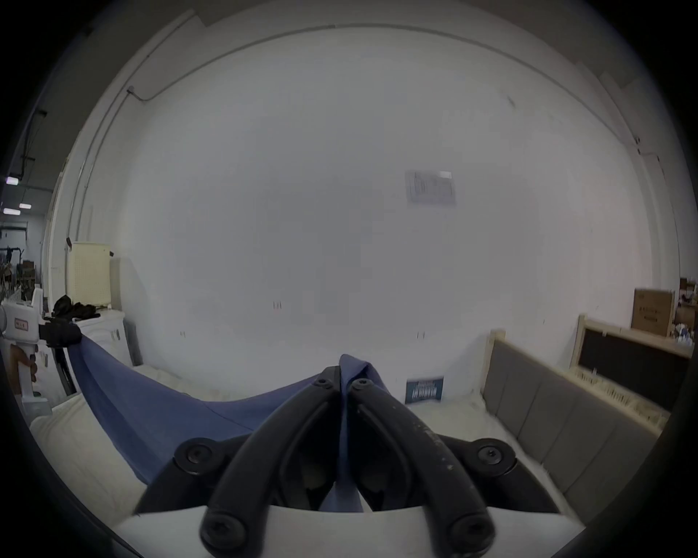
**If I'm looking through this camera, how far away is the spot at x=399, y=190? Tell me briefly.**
Approximately 80.5 cm.

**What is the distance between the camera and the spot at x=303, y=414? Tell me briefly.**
Roughly 6.5 cm.

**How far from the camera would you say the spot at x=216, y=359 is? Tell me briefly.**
Close to 88.7 cm.

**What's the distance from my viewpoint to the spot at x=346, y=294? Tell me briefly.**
83.3 cm.

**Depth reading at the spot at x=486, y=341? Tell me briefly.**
79.1 cm from the camera.

